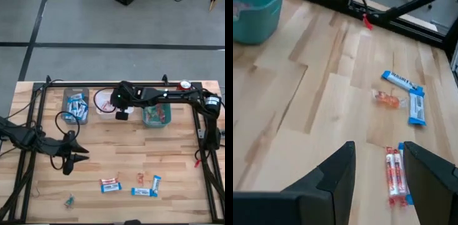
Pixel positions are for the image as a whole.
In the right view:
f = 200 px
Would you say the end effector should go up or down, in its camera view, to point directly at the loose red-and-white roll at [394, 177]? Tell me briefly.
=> Needs to go down.
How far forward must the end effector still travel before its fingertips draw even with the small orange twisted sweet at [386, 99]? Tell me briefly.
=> 27.9 cm more.
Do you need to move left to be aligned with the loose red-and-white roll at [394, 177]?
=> no
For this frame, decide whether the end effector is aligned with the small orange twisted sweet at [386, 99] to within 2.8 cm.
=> no
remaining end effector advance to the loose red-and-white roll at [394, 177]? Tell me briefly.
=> The loose red-and-white roll at [394, 177] is 14.4 cm ahead.
